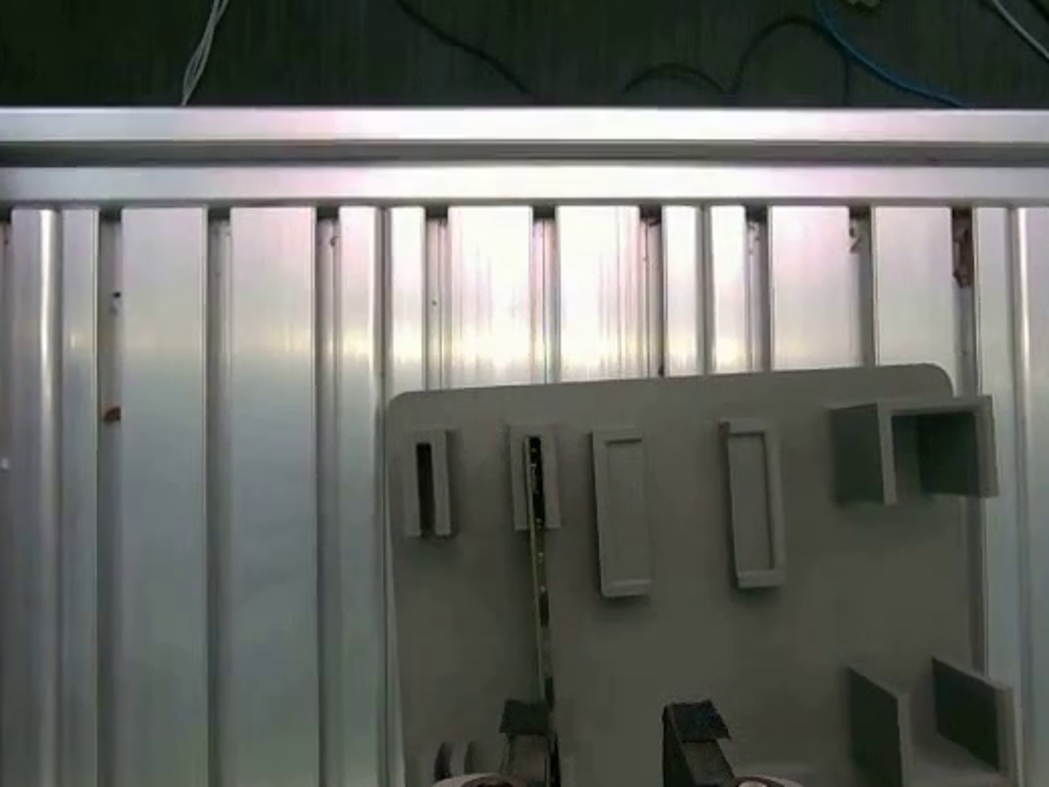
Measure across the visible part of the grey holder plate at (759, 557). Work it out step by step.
Physical size ≈ 20.7 cm
Edge pixels: (400, 654), (972, 619)
Apparent size = √((972 - 400)² + (654 - 619)²) = 573 px
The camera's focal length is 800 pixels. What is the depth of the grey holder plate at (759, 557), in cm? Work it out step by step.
Depth = focal length × physical size / apparent size = 800 × 20.7 / 573 = 28.9 cm
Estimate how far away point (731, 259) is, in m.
0.30
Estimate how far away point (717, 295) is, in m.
0.30
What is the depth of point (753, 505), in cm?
28.0
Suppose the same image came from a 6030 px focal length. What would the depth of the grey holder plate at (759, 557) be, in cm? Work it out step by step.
Depth = focal length × physical size / apparent size = 6030 × 20.7 / 573 = 217.8 cm
